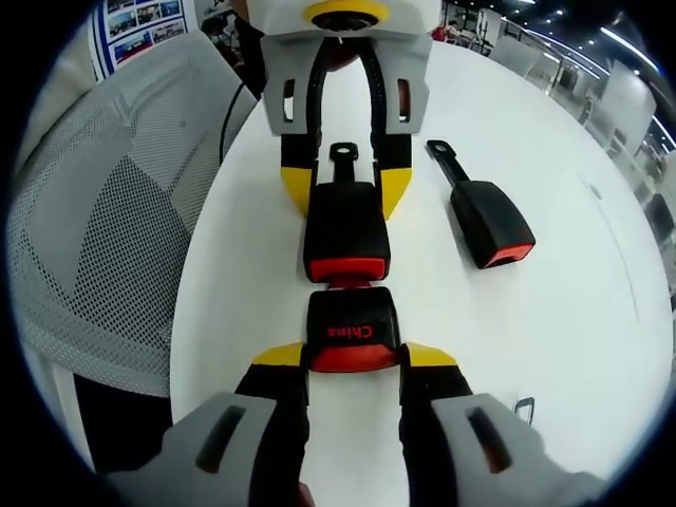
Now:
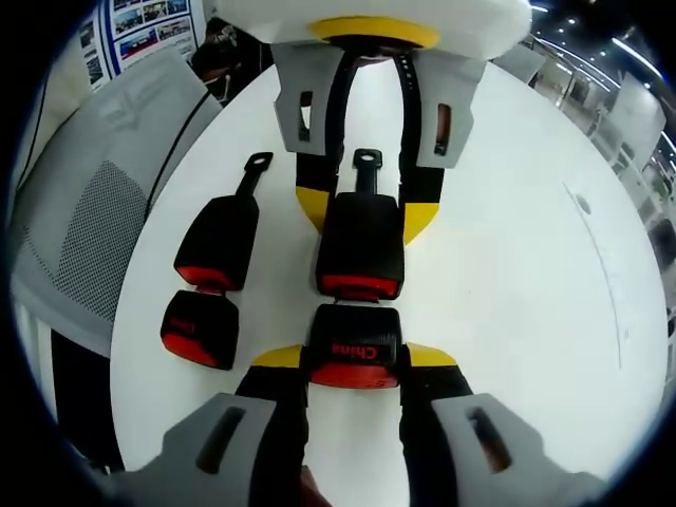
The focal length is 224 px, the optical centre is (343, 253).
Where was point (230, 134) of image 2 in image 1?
hidden
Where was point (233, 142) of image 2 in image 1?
hidden
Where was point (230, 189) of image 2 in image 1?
hidden
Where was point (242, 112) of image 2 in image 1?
hidden
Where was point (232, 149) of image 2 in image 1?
hidden
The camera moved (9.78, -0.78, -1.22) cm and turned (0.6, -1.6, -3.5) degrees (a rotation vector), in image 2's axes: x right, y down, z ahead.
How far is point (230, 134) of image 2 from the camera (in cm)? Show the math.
In image 1: hidden, so can't triangulate
Estimated depth ≈ 25.4 cm
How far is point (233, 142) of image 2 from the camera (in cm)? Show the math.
In image 1: hidden, so can't triangulate
Estimated depth ≈ 24.3 cm
